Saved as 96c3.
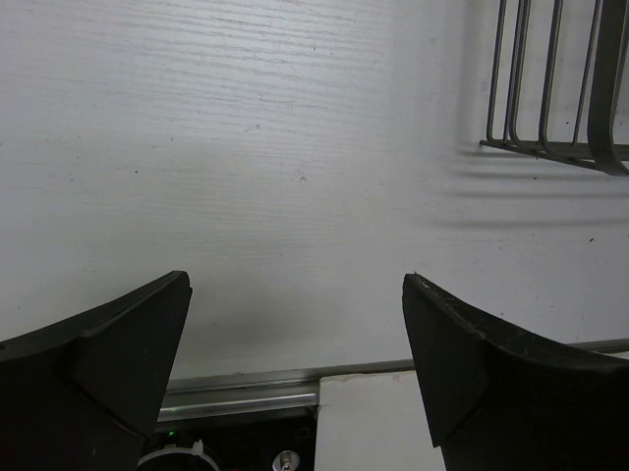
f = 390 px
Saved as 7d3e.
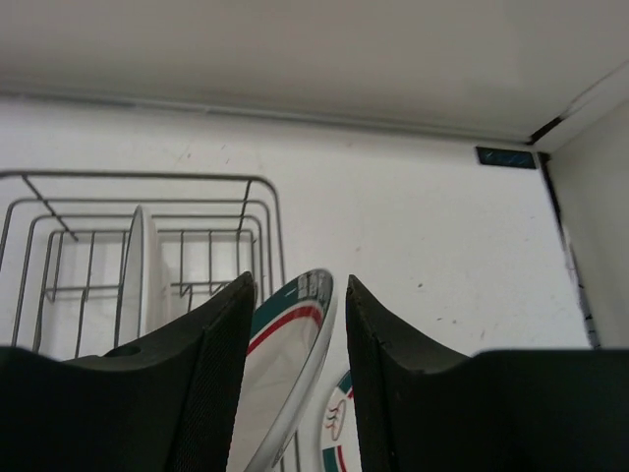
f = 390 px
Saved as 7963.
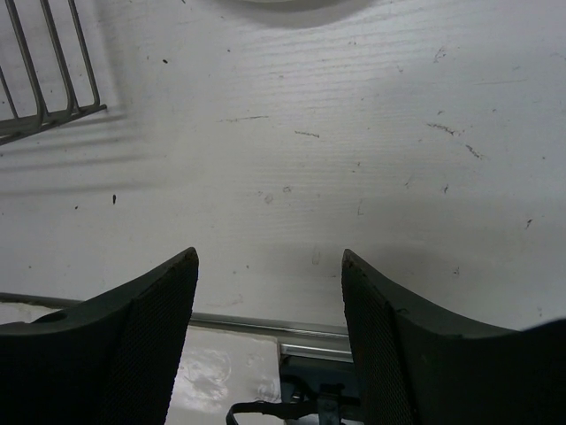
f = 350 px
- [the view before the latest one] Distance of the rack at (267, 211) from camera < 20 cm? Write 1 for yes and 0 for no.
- 0
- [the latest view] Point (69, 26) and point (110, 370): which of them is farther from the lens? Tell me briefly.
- That's point (69, 26).
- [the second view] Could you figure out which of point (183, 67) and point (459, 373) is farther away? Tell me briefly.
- Farther: point (183, 67)
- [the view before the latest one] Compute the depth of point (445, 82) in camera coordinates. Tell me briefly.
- Somewhere near 51.0 cm.
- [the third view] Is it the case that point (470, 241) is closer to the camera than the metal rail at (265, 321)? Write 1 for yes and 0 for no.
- 1
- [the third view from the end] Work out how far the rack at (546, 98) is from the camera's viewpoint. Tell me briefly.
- 27.5 cm from the camera.
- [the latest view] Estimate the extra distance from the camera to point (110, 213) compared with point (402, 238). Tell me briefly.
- Just about 6.2 cm.
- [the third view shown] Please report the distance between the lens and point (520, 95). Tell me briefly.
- Looks like 18.3 cm.
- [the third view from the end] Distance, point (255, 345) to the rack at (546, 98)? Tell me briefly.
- Around 27.0 cm.
